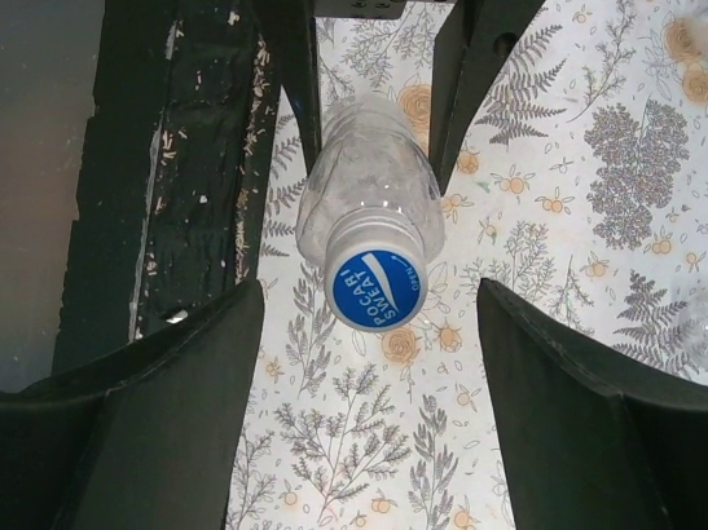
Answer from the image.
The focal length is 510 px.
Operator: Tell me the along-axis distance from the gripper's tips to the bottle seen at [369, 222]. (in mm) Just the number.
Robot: 17
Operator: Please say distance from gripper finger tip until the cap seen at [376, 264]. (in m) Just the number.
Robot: 0.013
